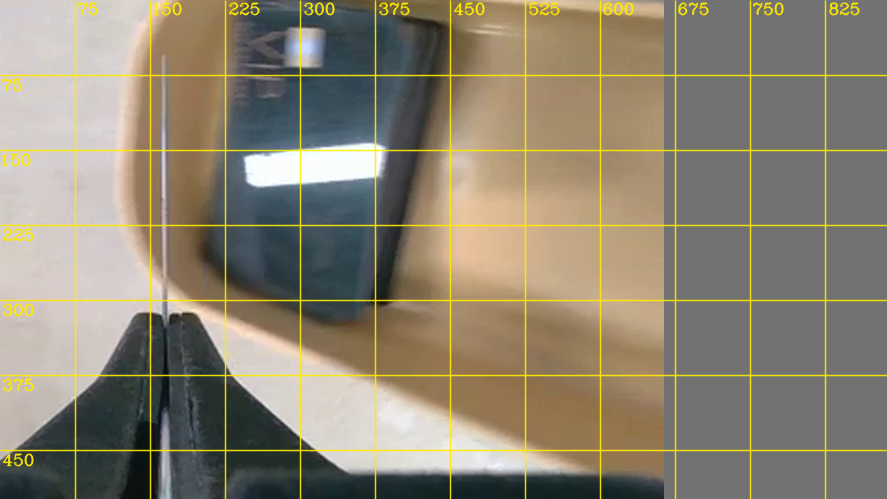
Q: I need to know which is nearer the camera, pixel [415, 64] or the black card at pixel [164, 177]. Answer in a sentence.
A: Comparing pixel [415, 64] with the black card at pixel [164, 177], the nearer to the camera is pixel [415, 64].
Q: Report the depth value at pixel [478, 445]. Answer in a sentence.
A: Pixel [478, 445] sits 25.4 centimetres from the camera.
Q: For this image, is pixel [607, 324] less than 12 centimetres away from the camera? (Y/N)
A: N
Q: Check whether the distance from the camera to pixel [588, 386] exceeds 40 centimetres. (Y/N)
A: N
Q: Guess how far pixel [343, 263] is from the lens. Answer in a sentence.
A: The picture puts pixel [343, 263] at a depth of 23.6 centimetres.
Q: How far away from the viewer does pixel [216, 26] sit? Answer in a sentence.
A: From where the picture was taken, pixel [216, 26] is about 24.6 centimetres away.
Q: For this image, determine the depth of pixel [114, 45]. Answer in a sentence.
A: Relative to the camera, pixel [114, 45] sits at a depth of 30.2 centimetres.
